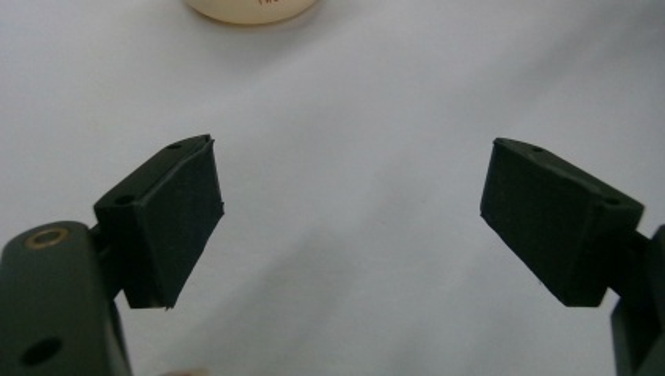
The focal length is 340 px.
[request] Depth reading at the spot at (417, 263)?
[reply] About 5.5in
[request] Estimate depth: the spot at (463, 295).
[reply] About 5.3in
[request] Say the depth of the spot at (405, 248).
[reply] About 5.7in
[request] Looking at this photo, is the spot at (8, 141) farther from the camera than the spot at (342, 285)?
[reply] Yes
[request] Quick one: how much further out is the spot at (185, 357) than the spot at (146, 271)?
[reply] About 1.8in
